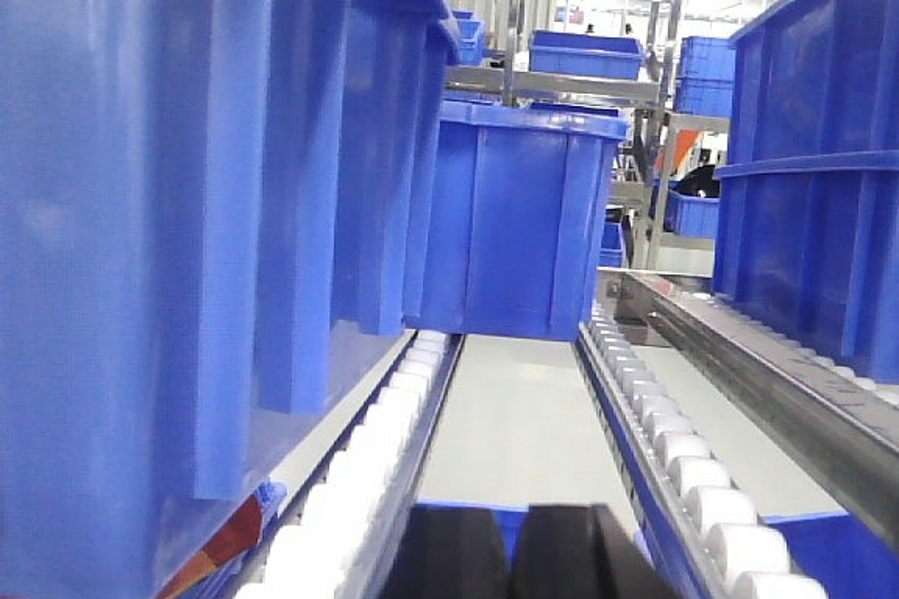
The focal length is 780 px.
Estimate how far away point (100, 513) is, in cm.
18.1
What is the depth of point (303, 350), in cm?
26.9
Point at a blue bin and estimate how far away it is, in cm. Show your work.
Location: (522, 186)
Endpoints: (504, 334), (535, 111)
Apparent size = √((535 - 504)² + (334 - 111)²) = 225 px
Physical size ≈ 18.2 cm
Depth = focal length · physical size / apparent size = 780 · 18.2 / 225 = 63.1 cm
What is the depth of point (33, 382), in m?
0.175
